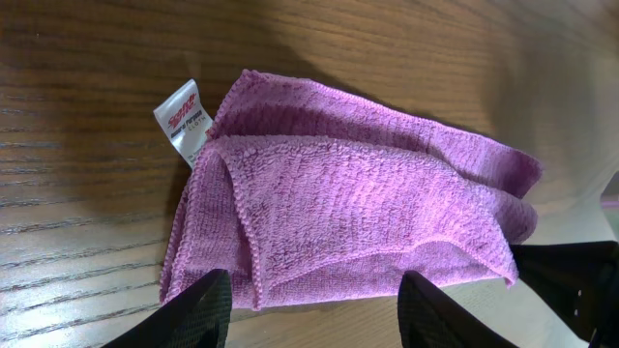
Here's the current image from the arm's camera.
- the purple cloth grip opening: 4.7 inches
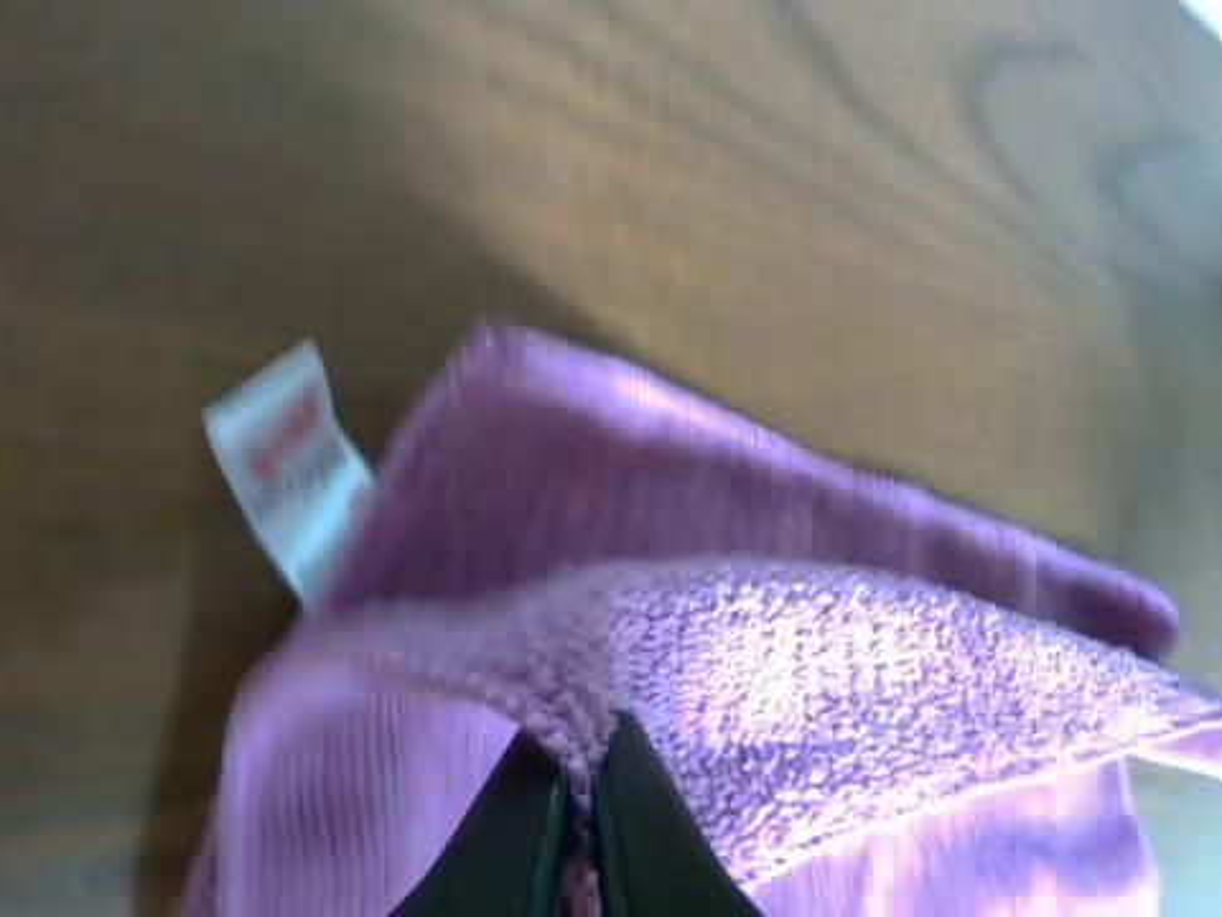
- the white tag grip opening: 0.8 inches
